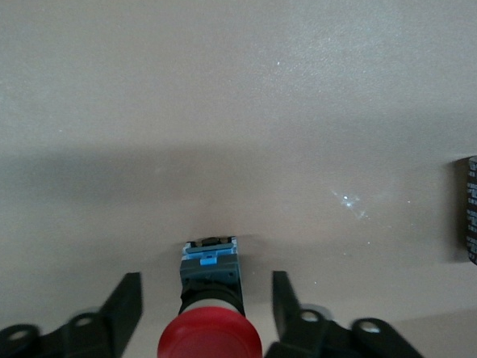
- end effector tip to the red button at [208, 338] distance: 6 cm
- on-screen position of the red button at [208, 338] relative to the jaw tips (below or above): below
